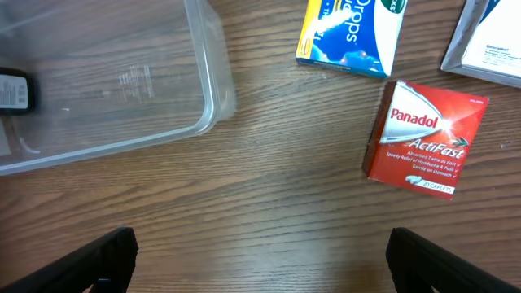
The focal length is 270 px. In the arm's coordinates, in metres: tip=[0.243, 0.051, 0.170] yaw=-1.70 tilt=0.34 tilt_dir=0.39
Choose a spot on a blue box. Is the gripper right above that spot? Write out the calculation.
Blue box: at (352, 28)
Spot straight below the gripper: (288, 156)
Error right in the picture ≈ 0.051 m
Error up in the picture ≈ 0.114 m
Picture right, in the arm's axes = (cos(yaw), sin(yaw)) = (cos(-1.70), sin(-1.70)) = (-0.129, -0.992)
Picture up, in the arm's axes = (-sin(yaw), cos(yaw)) = (0.992, -0.129)
Move = error right * picture right + error up * picture up = 0.051 * (-0.129, -0.992) + 0.114 * (0.992, -0.129) = (0.107, -0.065) m
New position = tip + move = (0.243, 0.051) + (0.107, -0.065) = (0.350, -0.014) m
Distance to move = sqrt(0.107^2 + (-0.065)^2) = 0.125 m
Lined up (within 0.02 m)? 0.125 >= 0.02, so no
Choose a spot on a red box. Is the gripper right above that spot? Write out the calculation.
Red box: at (429, 116)
Spot straight below the gripper: (288, 156)
Error right in the picture ≈ 0.115 m
Error up in the picture ≈ 0.043 m
Picture right, in the arm's axes = (cos(yaw), sin(yaw)) = (cos(-1.70), sin(-1.70)) = (-0.129, -0.992)
Picture up, in the arm's axes = (-sin(yaw), cos(yaw)) = (0.992, -0.129)
Move = error right * picture right + error up * picture up = 0.115 * (-0.129, -0.992) + 0.043 * (0.992, -0.129) = (0.028, -0.120) m
New position = tip + move = (0.243, 0.051) + (0.028, -0.120) = (0.271, -0.069) m
Distance to move = sqrt(0.028^2 + (-0.120)^2) = 0.123 m
Lined up (within 0.02 m)? 0.123 >= 0.02, so no
